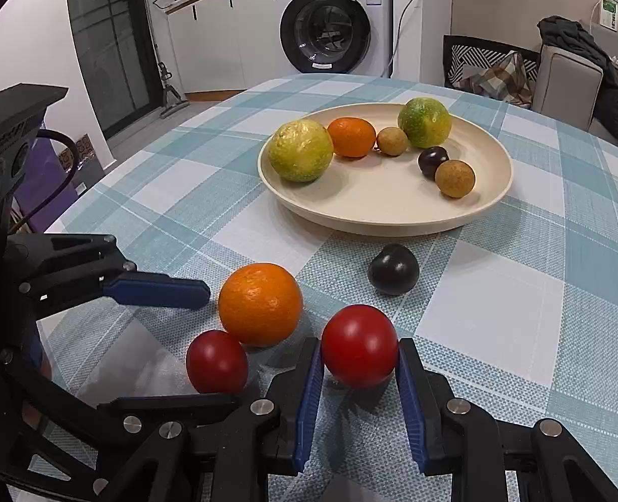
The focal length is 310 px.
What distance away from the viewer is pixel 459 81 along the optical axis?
1.452 m

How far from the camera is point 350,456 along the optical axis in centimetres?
10.6

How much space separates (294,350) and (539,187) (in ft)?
0.804

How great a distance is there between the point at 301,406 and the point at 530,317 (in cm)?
13.5

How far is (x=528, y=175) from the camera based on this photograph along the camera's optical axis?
0.748 ft

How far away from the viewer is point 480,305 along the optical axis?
0.479 ft

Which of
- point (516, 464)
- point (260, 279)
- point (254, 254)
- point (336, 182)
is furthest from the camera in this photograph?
point (336, 182)

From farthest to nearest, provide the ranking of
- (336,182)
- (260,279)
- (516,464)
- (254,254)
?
(336,182) → (254,254) → (260,279) → (516,464)

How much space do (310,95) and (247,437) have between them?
47.6 centimetres

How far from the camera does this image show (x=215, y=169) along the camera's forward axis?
302 millimetres

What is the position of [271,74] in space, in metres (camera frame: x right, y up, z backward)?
(-0.271, 1.086, -1.677)

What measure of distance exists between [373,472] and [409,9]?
1.528 m

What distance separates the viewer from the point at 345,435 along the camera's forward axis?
0.113m

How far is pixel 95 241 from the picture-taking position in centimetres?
14.3

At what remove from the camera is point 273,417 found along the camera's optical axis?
0.235ft

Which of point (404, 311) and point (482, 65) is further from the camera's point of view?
point (482, 65)

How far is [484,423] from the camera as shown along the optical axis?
59 millimetres

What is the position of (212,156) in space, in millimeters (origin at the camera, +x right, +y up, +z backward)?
(-112, 106, -326)

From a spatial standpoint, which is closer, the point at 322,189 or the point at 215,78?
the point at 322,189

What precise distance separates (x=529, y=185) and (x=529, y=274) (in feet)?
0.371

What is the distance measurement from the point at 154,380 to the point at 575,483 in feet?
0.605

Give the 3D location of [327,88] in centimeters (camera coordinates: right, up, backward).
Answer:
(2.1, 26.9, -46.1)
